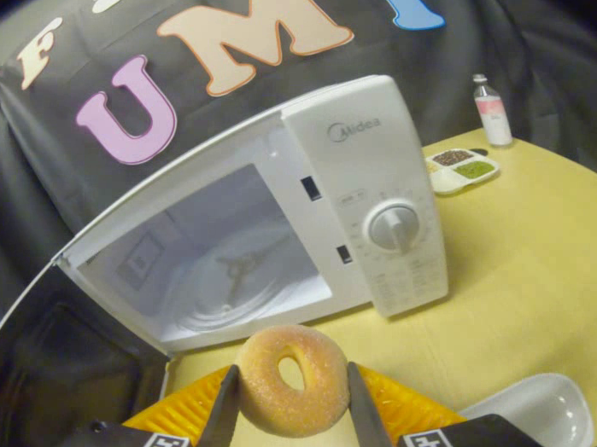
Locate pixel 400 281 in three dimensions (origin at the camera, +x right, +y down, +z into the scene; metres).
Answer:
(0.094, 0.058, 0.234)

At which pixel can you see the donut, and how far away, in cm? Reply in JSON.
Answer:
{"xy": [295, 391], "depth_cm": 10.9}

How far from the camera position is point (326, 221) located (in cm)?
23.8

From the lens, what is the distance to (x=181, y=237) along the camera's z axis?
0.455 meters

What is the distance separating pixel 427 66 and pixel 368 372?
695 millimetres

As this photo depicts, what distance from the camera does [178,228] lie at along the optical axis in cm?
44.6

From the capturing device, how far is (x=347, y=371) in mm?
124

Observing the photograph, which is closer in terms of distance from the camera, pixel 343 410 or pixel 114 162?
pixel 343 410

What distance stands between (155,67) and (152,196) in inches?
20.30

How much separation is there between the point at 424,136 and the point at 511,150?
221 mm

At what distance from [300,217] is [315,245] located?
3.6 centimetres

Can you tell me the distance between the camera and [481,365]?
0.175 metres

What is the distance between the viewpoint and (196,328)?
0.321 m

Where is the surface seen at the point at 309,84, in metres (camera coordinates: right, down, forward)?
(0.026, -0.346, 0.526)

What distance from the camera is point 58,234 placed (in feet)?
1.933

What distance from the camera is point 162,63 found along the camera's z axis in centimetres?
47.2

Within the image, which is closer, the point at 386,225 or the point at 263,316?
the point at 386,225

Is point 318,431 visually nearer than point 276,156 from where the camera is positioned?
Yes
